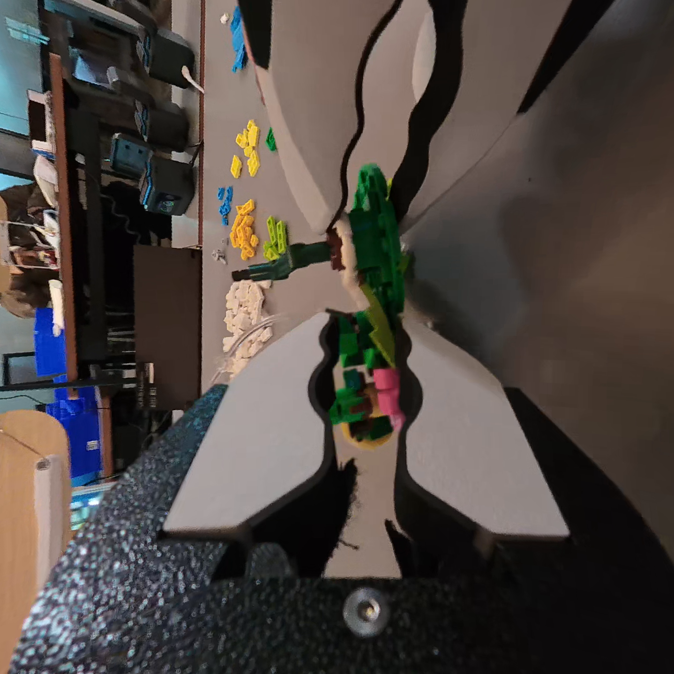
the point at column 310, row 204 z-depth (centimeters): 12.4
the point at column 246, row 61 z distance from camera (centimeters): 37.2
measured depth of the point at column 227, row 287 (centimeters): 42.8
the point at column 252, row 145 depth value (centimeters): 35.5
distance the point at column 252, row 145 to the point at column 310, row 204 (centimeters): 27.5
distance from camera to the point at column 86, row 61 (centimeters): 391.5
